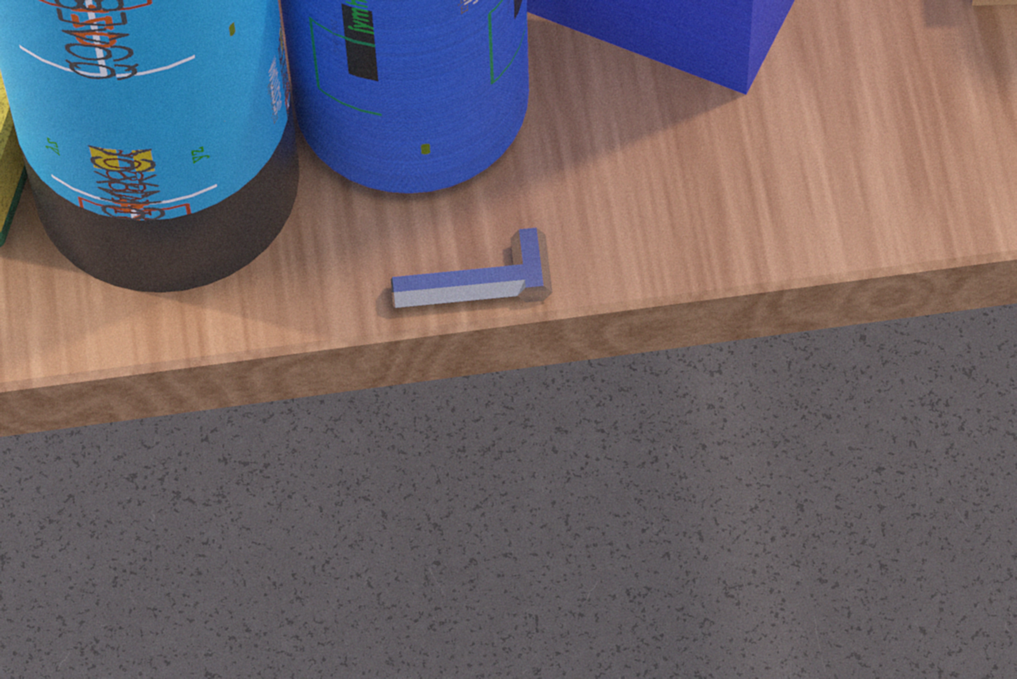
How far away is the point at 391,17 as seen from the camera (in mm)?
958

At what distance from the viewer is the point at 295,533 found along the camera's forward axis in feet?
5.929

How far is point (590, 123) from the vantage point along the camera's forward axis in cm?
105.3

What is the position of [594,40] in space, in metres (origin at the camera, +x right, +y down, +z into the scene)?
(0.025, -0.087, 1.067)

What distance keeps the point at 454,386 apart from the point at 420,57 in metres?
0.875

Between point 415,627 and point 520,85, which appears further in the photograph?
point 415,627

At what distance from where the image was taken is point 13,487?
1822 mm

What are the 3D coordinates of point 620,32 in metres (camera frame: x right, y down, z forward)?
(0.032, -0.088, 1.059)

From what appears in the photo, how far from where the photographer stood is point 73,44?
92.0cm

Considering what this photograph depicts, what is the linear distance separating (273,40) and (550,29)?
124mm

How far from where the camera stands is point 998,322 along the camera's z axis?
6.091ft

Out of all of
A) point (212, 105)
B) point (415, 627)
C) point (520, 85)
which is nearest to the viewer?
point (212, 105)

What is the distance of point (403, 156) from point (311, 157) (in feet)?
0.134

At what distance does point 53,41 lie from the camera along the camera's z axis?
36.30 inches

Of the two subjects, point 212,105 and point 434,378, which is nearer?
point 212,105

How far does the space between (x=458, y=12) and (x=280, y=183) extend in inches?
3.44

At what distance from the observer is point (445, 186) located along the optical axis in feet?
3.399

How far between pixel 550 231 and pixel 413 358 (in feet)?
0.172

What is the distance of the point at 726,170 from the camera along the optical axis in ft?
3.428

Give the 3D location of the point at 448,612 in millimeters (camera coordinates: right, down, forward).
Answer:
(-29, 133, 1785)

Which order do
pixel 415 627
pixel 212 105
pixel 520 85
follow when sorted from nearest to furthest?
pixel 212 105 → pixel 520 85 → pixel 415 627

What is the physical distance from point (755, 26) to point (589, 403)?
2.681 ft
